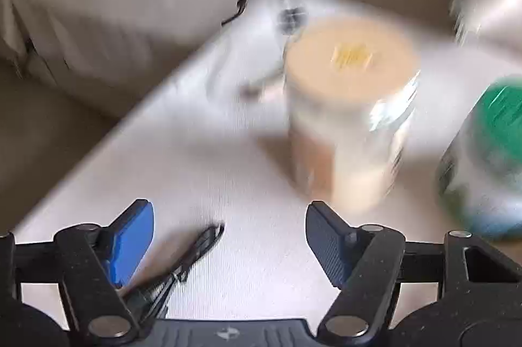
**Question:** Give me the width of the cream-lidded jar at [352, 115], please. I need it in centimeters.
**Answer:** roughly 6.4 cm

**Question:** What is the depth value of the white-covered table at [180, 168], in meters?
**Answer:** roughly 0.291 m

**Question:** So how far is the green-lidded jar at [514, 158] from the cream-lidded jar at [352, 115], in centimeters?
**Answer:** roughly 8.6 cm

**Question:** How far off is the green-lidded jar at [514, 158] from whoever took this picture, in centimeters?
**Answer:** roughly 15.8 cm

